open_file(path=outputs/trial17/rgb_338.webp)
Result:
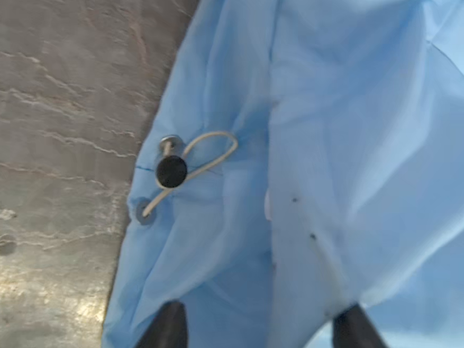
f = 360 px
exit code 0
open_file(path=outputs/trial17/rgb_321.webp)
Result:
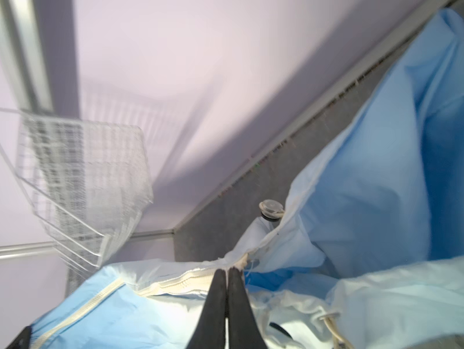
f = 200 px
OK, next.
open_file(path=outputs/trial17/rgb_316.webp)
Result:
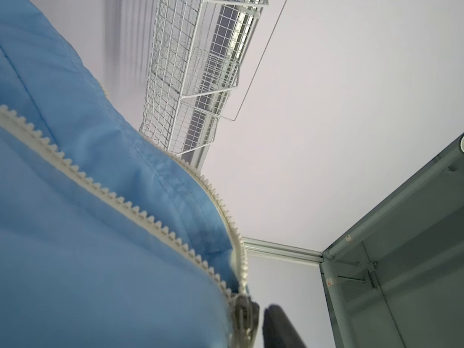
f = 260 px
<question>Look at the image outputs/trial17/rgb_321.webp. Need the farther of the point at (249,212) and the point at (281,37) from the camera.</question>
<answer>The point at (249,212)</answer>
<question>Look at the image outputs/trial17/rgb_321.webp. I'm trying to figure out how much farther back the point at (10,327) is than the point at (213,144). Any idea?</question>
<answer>19.0 centimetres</answer>
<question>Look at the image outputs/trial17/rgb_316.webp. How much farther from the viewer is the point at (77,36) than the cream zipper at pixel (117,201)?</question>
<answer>34.9 centimetres</answer>
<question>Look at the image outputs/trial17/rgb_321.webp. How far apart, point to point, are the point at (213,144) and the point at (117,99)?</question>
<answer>19.5 centimetres</answer>
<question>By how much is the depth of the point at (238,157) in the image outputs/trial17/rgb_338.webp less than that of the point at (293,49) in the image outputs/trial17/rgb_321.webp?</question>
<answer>5.3 centimetres</answer>
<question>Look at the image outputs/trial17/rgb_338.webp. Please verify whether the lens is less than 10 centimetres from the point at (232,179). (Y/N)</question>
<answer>N</answer>
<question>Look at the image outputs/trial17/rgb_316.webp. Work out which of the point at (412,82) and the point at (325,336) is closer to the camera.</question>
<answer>The point at (412,82)</answer>
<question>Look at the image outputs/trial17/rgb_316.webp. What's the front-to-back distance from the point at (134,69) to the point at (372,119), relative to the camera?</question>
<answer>8.3 centimetres</answer>
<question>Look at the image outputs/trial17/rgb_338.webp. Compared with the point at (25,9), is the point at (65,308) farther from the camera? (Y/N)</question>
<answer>Y</answer>
